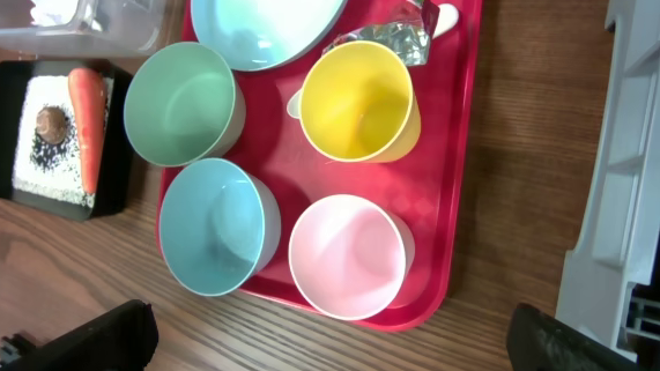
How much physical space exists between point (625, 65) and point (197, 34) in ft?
1.169

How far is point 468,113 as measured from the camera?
271 millimetres

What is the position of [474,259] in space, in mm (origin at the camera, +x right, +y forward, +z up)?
(107, 279, -55)

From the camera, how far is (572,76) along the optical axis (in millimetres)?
260

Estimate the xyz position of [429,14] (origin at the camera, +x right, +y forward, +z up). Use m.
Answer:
(0.074, 0.278, 0.128)

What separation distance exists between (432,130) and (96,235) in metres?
0.418

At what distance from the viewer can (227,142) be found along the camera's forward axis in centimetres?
34.4

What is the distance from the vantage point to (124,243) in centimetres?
43.8

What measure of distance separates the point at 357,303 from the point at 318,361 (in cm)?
11.7

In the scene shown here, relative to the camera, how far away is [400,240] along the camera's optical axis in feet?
0.706

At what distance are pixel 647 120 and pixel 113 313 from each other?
8.36 inches

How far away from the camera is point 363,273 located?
0.970 feet

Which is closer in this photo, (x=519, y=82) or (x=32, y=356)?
(x=32, y=356)

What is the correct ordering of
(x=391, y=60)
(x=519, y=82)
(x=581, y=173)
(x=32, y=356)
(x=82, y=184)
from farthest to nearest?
(x=82, y=184)
(x=519, y=82)
(x=581, y=173)
(x=391, y=60)
(x=32, y=356)

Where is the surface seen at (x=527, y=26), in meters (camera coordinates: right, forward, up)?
(0.146, 0.274, 0.118)

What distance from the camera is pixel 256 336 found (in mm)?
354

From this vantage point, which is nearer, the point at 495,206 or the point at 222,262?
the point at 495,206

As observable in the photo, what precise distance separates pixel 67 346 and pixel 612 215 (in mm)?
227

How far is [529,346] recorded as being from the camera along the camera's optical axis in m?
0.085

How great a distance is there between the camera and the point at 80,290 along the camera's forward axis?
46.6cm

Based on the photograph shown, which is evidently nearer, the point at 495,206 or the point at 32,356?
the point at 32,356

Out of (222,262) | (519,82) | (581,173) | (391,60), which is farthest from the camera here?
(222,262)

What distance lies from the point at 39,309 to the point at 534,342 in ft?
2.023
